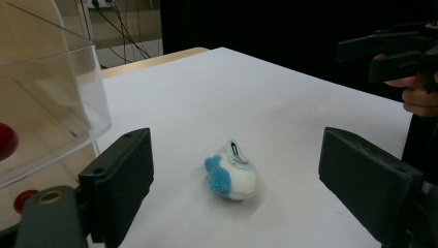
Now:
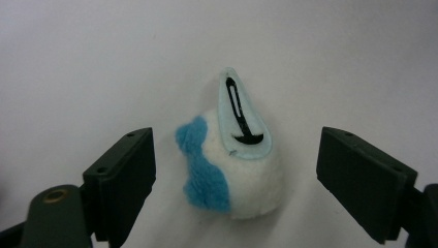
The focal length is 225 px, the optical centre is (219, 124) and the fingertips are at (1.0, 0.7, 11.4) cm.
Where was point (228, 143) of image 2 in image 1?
[232, 161]
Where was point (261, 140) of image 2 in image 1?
[247, 163]
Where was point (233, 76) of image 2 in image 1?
[234, 142]
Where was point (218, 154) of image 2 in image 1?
[226, 165]
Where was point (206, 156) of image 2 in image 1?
[220, 165]
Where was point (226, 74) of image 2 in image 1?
[231, 141]
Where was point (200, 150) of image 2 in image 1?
[218, 164]
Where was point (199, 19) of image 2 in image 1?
[218, 119]
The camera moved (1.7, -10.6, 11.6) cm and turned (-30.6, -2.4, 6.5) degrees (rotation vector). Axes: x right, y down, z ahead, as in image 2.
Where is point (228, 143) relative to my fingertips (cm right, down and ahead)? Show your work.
Same point in image 1: (232, 161)
Lens distortion: small
Corrected for the turn = (232, 161) rotated by (30.6, 2.4, -6.5) degrees = (240, 34)
Disparity in y = 34 - 143 = -109 px
Pixels from centre = 34 - 124 = -90 px
Depth = (focal length × move down - pixels from centre × move ahead) / disparity = (225 × (-10.6) - (-90) × 11.6) / (-109) = (-2385 - (-1044)) / (-109) = -1341 / (-109) = 12.3 cm
Right of the camera = (x - centre x) × depth / focal length = (228 - 219) × 12.3 / 225 = 0.5 cm
Down from the camera = (y - centre y) × depth / focal length = (143 - 124) × 12.3 / 225 = 1.0 cm
Offset = (right, down, depth) - fingertips = (0.5, 1.0, 12.3) - (1.0, 0.7, 11.4) = (-0.5, 0.3, 0.9) cm
Between the fingers? maybe
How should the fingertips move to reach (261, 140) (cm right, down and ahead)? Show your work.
Same point in image 1: (247, 163)
Lens distortion: small
Corrected for the turn = (247, 163) rotated by (30.6, 2.4, -6.5) degrees = (256, 34)
Disparity in y = 34 - 140 = -106 px
Pixels from centre = 34 - 124 = -90 px
Depth = (focal length × move down - pixels from centre × move ahead) / disparity = (225 × (-10.6) - (-90) × 11.6) / (-106) = (-2385 - (-1044)) / (-106) = -1341 / (-106) = 12.7 cm
Right of the camera = (x - centre x) × depth / focal length = (261 - 219) × 12.7 / 225 = 2.4 cm
Down from the camera = (y - centre y) × depth / focal length = (140 - 124) × 12.7 / 225 = 0.9 cm
Offset = (right, down, depth) - fingertips = (2.4, 0.9, 12.7) - (1.0, 0.7, 11.4) = (1.4, 0.2, 1.3) cm
Between the fingers? maybe
